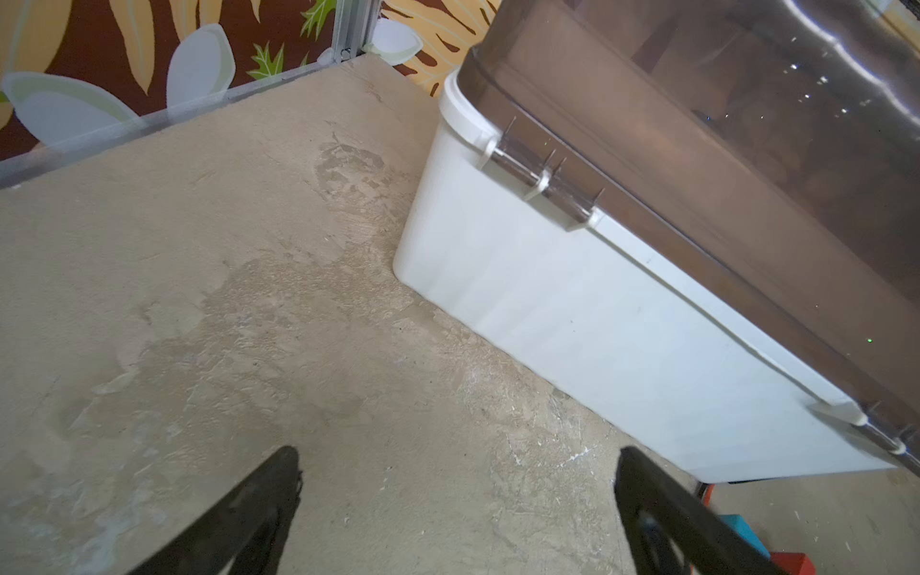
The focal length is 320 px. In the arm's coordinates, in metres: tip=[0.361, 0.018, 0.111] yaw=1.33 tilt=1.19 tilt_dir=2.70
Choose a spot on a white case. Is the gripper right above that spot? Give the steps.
White case: pixel (548, 298)
Spot straight below the gripper: (368, 510)
Error right in the picture ≈ 0.071 m
Error up in the picture ≈ 0.093 m
Picture right, in the arm's axes = (cos(yaw), sin(yaw)) = (cos(1.33), sin(1.33)) = (0.238, 0.971)
Picture up, in the arm's axes = (-sin(yaw), cos(yaw)) = (-0.971, 0.238)
Move = error right * picture right + error up * picture up = 0.071 * (0.238, 0.971) + 0.093 * (-0.971, 0.238) = (-0.073, 0.091) m
New position = tip + move = (0.361, 0.018) + (-0.073, 0.091) = (0.288, 0.109) m
Length of the move = sqrt((-0.073)^2 + 0.091^2) = 0.117 m
Lined up (within 0.02 m)? 0.117 >= 0.02, so no
